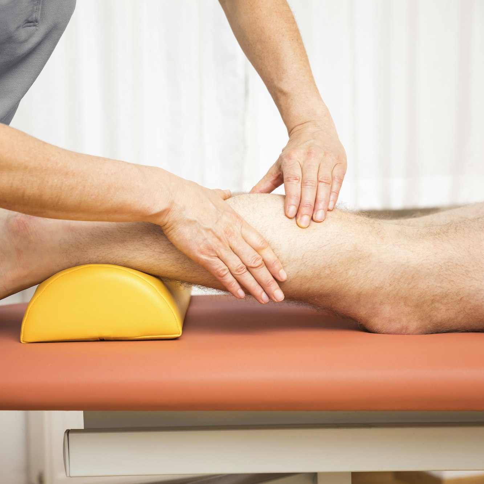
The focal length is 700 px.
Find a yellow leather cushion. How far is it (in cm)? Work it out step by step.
Position in the image: (104, 306)
Endpoints: (26, 310), (188, 301)
Apparent span = √((188 - 26)² + (310 - 301)²) = 162 px
Actual span ≈ 18.0 cm
Distance = focal length · actual span / apparent span = 700 · 18.0 / 162 = 77.8 cm
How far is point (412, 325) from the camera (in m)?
0.812
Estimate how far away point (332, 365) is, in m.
0.683
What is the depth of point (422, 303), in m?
0.801
